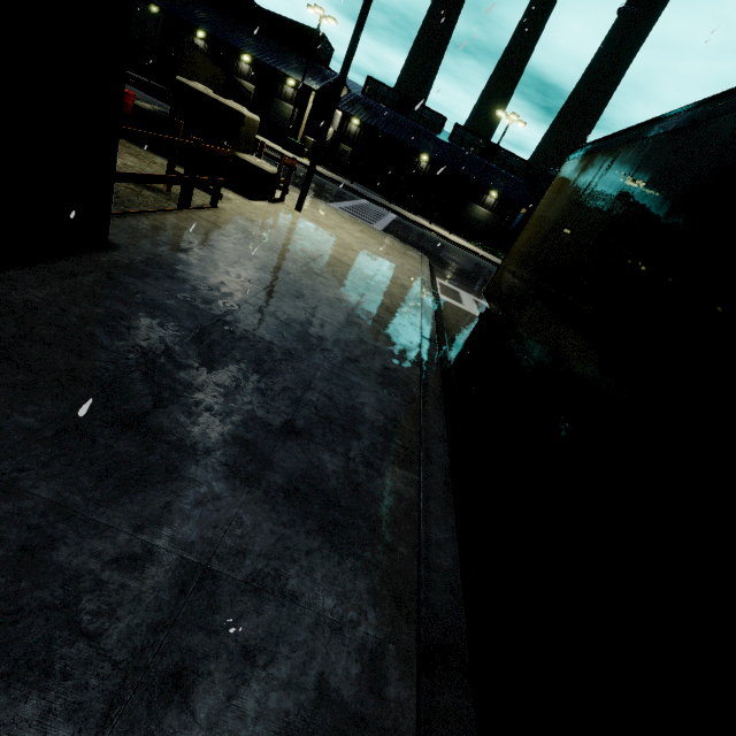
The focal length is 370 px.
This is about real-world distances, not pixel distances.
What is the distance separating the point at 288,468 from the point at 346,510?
53 cm

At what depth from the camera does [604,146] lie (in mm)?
5047

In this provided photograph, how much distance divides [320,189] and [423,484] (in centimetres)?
2175

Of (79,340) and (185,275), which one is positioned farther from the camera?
(185,275)

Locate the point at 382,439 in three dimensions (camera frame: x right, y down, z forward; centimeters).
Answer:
(14, 69, 353)

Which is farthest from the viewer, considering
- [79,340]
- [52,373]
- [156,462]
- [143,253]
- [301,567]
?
[143,253]

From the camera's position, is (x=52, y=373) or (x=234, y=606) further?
(x=52, y=373)

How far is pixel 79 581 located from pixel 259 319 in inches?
126

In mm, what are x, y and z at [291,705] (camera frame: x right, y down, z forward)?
(-339, 1496, 1631)

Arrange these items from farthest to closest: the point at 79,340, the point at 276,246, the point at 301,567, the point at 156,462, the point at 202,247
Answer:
the point at 276,246 → the point at 202,247 → the point at 79,340 → the point at 156,462 → the point at 301,567

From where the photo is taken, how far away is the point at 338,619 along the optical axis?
202cm

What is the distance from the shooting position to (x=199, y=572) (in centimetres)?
191

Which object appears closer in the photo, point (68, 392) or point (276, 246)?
point (68, 392)

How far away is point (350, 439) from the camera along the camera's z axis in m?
3.33

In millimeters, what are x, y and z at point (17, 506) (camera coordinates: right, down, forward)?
(-1719, 680, 1807)

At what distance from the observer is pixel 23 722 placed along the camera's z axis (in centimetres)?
128

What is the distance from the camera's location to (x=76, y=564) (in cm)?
172

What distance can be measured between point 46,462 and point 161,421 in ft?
2.18

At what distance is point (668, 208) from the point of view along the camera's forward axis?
3.05 m

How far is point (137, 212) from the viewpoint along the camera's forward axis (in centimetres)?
557

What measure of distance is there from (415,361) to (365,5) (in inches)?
373

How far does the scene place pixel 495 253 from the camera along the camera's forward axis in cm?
3891

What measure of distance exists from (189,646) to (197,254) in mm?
4914
